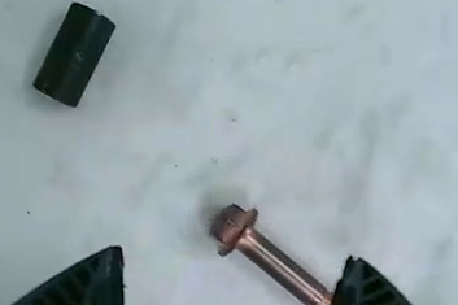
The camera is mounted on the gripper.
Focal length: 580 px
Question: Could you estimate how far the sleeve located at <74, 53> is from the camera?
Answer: 22.2 centimetres

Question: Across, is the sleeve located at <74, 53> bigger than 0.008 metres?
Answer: yes

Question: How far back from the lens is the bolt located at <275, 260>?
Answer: 22.3 centimetres

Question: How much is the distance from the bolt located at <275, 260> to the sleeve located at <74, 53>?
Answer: 11.0 centimetres

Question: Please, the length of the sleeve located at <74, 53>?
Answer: 3.6 centimetres

